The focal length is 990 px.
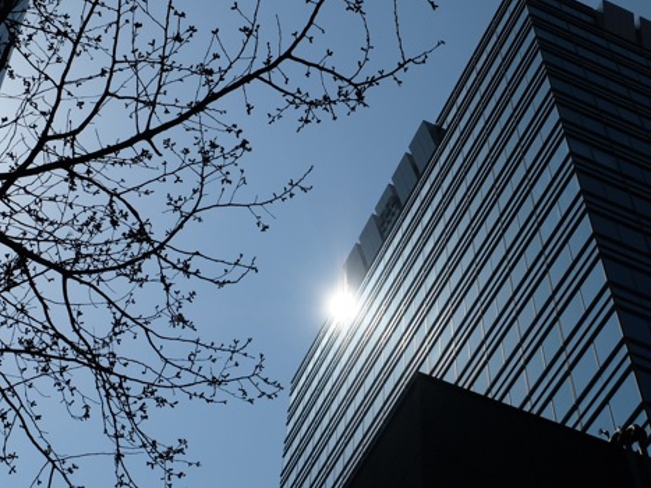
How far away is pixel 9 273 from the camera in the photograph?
25.2 ft

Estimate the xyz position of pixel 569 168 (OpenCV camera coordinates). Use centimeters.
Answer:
(864, -269, 3447)

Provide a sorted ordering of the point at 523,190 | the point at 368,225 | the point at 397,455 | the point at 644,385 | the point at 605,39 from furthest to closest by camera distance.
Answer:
the point at 368,225, the point at 605,39, the point at 523,190, the point at 644,385, the point at 397,455

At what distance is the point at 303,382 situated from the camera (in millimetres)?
63102

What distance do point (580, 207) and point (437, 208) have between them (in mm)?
15723

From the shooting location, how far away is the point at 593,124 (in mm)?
37419

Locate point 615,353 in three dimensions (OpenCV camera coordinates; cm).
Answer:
(823, 308, 2801)

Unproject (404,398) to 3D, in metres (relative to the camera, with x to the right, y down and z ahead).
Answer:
(1.12, 2.14, 13.96)

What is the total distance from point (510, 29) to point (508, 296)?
15113 mm

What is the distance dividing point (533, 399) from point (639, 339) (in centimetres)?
471

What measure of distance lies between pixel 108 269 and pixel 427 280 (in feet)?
127

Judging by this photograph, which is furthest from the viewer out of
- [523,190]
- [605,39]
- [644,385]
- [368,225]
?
[368,225]

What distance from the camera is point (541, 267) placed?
34236mm

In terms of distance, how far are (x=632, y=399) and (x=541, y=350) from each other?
5765 millimetres

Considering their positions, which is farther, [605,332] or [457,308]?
[457,308]

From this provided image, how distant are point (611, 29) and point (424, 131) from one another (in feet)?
38.4

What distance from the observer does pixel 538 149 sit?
37510mm

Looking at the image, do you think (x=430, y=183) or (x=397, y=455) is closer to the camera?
(x=397, y=455)

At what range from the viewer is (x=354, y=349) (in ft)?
175

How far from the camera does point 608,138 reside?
37137mm

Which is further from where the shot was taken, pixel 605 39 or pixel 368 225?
pixel 368 225

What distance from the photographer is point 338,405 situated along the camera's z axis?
5186 centimetres

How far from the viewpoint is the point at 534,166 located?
37477 millimetres
